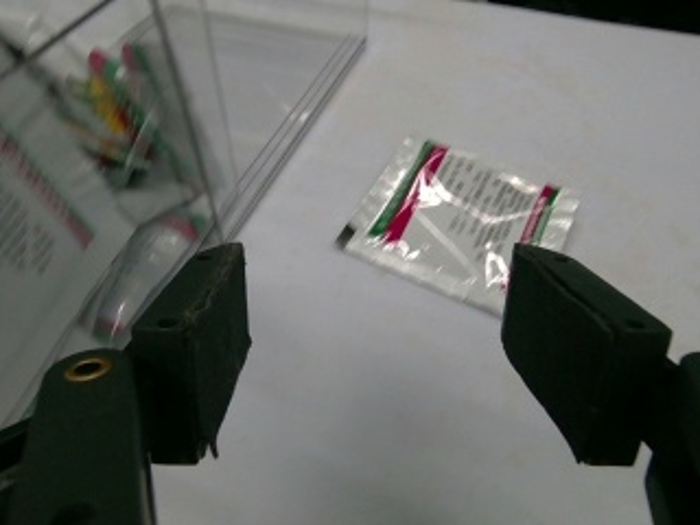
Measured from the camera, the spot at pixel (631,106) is 27.1 cm away.
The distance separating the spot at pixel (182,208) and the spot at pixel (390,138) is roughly 11.7 cm.
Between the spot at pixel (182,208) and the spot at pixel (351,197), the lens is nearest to the spot at pixel (182,208).
